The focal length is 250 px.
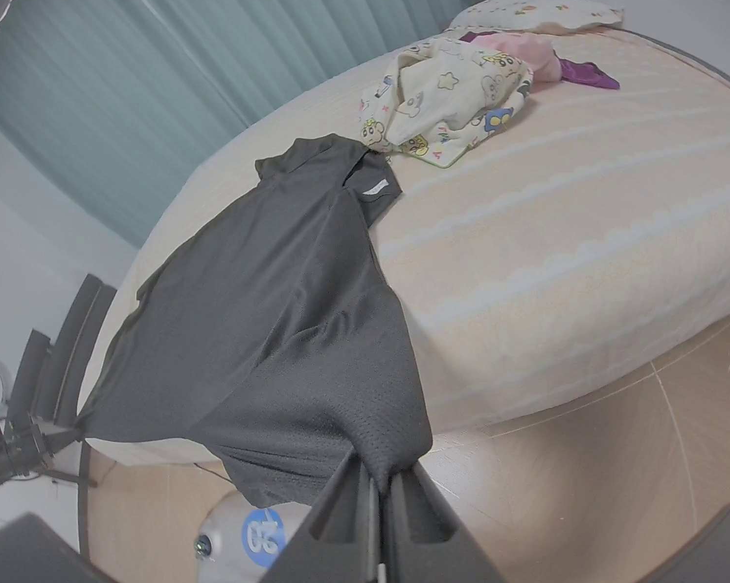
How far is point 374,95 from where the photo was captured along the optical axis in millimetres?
343

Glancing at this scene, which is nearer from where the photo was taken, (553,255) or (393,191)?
(553,255)

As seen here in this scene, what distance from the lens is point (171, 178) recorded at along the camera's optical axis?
5.246 feet

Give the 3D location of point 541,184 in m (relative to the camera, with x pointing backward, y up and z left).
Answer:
(-0.191, 0.100, -0.157)

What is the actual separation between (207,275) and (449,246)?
1.083 ft

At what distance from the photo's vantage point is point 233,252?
33.2cm

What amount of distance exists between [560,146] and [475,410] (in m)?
0.284

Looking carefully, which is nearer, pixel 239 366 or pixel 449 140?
pixel 239 366

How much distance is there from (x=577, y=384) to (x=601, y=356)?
0.164 feet

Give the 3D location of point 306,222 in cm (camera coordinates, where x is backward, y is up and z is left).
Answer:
(-28.9, 8.0, 6.8)

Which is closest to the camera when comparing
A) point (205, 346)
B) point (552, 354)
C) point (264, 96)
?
point (552, 354)

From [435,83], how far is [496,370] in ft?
0.959

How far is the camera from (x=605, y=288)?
0.135m

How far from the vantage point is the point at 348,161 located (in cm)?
32.5

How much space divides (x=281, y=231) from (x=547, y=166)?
0.295 metres

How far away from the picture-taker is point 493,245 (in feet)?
0.592

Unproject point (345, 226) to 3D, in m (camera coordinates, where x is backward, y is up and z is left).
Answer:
(-0.225, 0.058, 0.017)

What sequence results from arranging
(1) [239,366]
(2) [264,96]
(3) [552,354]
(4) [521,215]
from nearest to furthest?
(3) [552,354] → (4) [521,215] → (1) [239,366] → (2) [264,96]

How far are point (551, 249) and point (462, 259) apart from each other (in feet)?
0.220

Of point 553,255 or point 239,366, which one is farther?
point 239,366

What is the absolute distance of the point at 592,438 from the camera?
337 mm

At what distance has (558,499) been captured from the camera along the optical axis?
305 mm

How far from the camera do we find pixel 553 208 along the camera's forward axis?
0.568ft
